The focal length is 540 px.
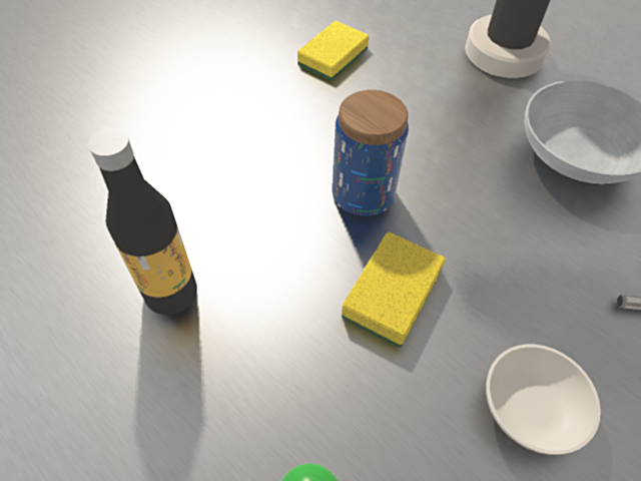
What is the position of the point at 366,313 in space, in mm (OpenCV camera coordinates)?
(47, 75, 561)

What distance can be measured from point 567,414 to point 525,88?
1.635 feet

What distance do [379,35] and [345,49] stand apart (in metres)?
0.099

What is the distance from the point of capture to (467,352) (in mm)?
569

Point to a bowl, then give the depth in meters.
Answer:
(543, 399), 0.537 meters

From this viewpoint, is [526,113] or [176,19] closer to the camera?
[526,113]

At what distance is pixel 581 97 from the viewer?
2.488ft

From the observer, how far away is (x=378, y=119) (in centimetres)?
57.2

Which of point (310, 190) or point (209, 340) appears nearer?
point (209, 340)

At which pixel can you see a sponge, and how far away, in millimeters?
(393,289), 578 millimeters

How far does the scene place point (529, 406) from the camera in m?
0.533

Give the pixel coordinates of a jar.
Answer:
(369, 151)

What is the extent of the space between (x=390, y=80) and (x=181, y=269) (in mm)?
460

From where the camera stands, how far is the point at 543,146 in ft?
2.202

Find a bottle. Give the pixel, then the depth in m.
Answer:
(143, 226), 0.468 m

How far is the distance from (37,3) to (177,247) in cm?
67.1

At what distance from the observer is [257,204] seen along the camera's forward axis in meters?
0.677

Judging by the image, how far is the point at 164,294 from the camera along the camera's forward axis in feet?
1.809

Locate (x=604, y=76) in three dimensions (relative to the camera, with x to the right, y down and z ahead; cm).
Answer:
(44.0, -25.4, 83.7)

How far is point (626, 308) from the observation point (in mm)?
598

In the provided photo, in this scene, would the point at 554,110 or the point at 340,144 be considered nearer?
the point at 340,144
